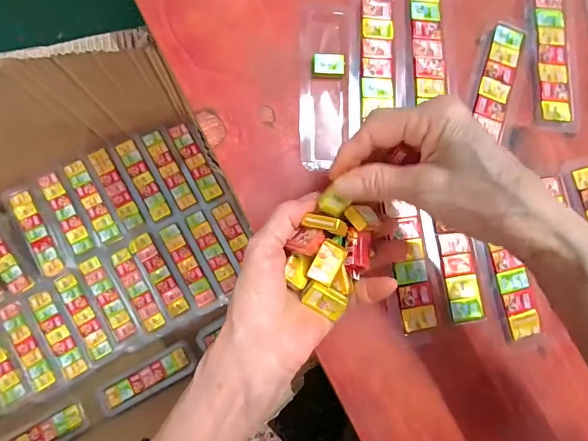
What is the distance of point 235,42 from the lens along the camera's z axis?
0.316 m

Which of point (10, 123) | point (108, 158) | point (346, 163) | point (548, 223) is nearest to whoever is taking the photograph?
point (548, 223)

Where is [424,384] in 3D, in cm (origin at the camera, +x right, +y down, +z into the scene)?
(9.9, 12.4, 30.1)

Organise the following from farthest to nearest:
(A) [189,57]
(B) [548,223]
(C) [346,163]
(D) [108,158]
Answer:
(D) [108,158], (A) [189,57], (C) [346,163], (B) [548,223]

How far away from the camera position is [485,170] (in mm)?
192

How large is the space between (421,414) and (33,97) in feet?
1.627

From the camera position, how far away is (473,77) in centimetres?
33.1

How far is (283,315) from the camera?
0.234 metres

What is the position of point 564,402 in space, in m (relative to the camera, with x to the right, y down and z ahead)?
(0.216, 0.146, 0.318)

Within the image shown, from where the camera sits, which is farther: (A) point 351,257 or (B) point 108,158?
(B) point 108,158

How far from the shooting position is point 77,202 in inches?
22.00

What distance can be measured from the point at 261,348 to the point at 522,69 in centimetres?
31.3

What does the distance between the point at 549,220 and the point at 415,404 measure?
0.602 feet

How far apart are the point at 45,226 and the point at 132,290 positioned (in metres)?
0.151

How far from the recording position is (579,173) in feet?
1.099

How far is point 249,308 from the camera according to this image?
0.738ft

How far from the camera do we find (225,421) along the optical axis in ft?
0.755

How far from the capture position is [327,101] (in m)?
0.314

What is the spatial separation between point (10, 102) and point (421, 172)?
0.450 metres

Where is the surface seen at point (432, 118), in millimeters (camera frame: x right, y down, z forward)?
(70, -52, 202)

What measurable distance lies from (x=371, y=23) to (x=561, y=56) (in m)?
0.171

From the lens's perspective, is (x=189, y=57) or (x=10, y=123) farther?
(x=10, y=123)

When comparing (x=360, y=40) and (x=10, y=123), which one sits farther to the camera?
(x=10, y=123)
